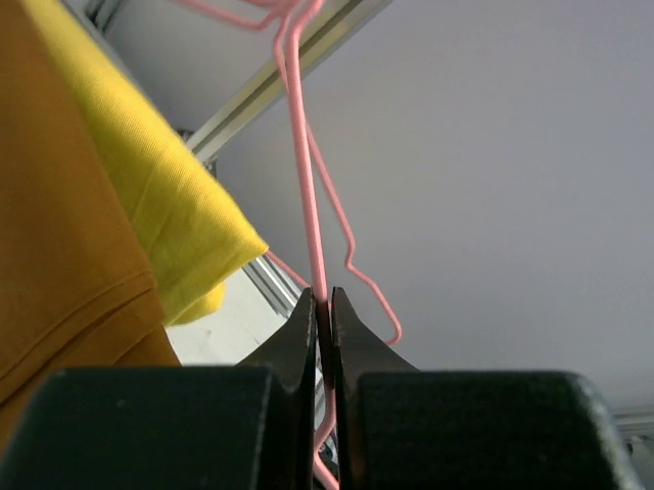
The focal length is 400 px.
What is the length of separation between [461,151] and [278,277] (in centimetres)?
36.0

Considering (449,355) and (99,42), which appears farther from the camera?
(449,355)

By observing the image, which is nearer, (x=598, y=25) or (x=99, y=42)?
(x=598, y=25)

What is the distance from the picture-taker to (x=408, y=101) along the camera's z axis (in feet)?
1.743

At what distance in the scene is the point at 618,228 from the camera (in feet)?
1.663

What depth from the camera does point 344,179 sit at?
0.623 meters

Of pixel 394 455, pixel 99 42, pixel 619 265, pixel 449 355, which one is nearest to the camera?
pixel 394 455

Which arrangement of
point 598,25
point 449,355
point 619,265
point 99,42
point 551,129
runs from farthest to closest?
point 449,355 > point 99,42 > point 619,265 > point 551,129 > point 598,25

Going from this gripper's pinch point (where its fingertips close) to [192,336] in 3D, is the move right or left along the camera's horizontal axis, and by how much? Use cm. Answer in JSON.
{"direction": "left", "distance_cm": 19.0}

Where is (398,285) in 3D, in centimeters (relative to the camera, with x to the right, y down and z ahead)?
(11.9, 7.1, 68.8)

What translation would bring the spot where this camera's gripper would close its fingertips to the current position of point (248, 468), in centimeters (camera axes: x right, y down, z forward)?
(-0.4, 0.0, -11.9)

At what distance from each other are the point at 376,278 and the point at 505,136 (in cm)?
30.9

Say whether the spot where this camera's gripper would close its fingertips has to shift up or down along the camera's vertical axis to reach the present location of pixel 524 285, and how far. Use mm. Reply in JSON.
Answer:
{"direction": "down", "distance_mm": 46}

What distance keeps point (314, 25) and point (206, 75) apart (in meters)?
0.241

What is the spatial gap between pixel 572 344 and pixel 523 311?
94 mm

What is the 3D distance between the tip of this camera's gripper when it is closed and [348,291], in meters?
0.594

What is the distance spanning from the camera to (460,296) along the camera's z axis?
655 millimetres

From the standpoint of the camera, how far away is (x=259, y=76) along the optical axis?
1.724 feet

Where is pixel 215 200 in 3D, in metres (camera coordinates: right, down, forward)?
(-0.092, -0.035, 0.323)

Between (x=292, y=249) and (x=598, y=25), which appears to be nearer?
(x=598, y=25)

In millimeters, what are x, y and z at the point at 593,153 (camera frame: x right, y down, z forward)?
(316, -108, 472)

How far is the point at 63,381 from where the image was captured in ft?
0.111

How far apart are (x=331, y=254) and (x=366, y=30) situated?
35.6 centimetres

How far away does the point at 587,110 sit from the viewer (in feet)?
1.480

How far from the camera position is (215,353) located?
0.577m

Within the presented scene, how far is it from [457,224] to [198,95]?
462 millimetres

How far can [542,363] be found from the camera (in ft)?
2.187
